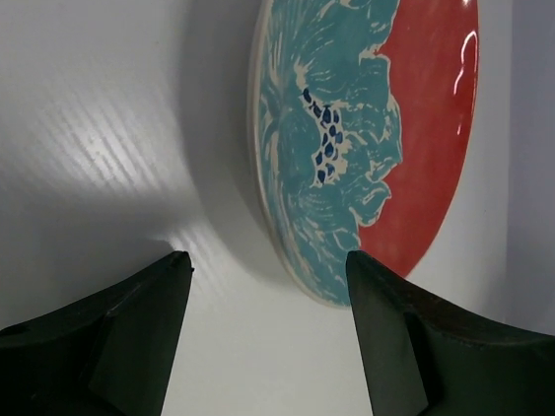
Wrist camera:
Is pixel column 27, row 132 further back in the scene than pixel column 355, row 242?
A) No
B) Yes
A) No

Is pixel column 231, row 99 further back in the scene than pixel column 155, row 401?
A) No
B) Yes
B) Yes

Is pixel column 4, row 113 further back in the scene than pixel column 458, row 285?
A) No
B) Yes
A) No

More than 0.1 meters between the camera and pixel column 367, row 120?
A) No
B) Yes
B) Yes

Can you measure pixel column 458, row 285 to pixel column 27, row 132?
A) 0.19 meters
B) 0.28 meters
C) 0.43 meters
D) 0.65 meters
C) 0.43 meters

